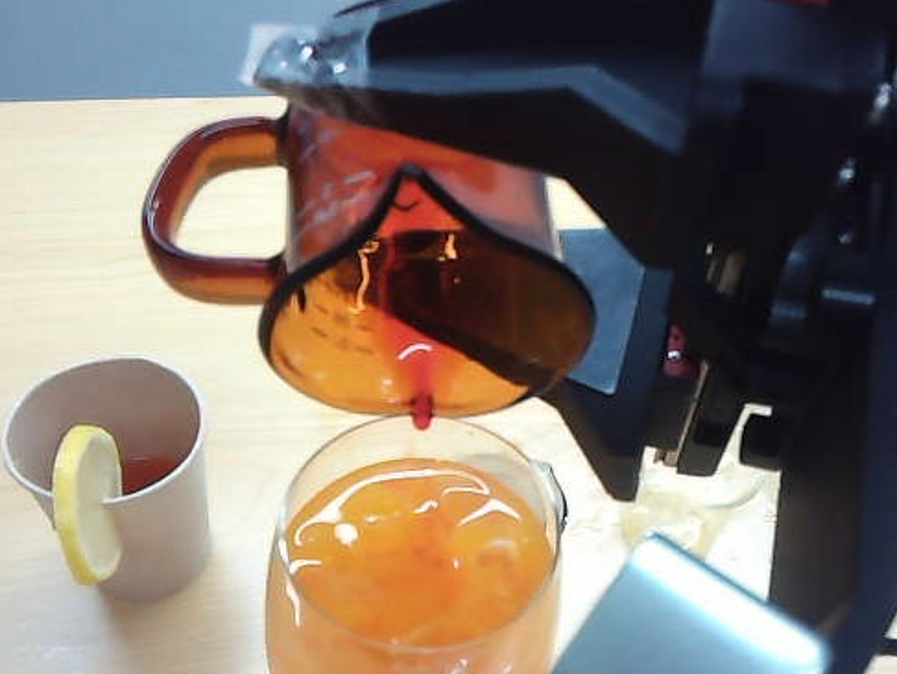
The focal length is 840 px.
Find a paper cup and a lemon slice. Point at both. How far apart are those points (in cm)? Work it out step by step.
Paper cup: at (167, 534), depth ≈ 34.4 cm
Lemon slice: at (83, 501), depth ≈ 29.0 cm
Gap in the image plane ≈ 2.1 cm
Depth gap = 34.4 − 29.0 = 5.4 cm
Distance = √(gap in the image plane² + depth gap²) = √(2.1² + 5.4²) = 5.8 cm
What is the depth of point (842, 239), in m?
0.120
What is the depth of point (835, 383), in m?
0.125
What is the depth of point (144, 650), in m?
0.367
